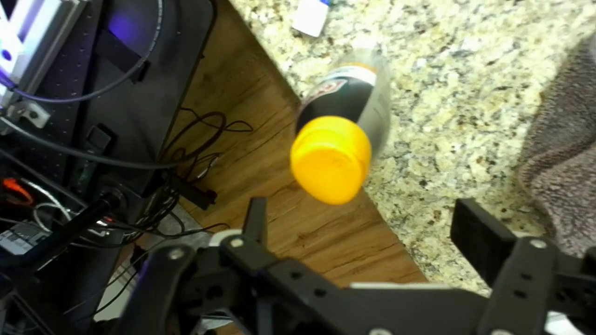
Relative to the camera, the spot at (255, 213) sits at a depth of 13.8cm.
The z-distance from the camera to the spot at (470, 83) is 28.7cm.
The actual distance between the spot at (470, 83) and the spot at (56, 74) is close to 55.8cm.
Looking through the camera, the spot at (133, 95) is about 51.5cm away.
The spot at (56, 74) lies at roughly 51.1cm from the camera.
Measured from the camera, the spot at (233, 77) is 126.6cm away.
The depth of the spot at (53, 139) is 57.1cm.
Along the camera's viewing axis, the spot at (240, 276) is 10.8cm out.
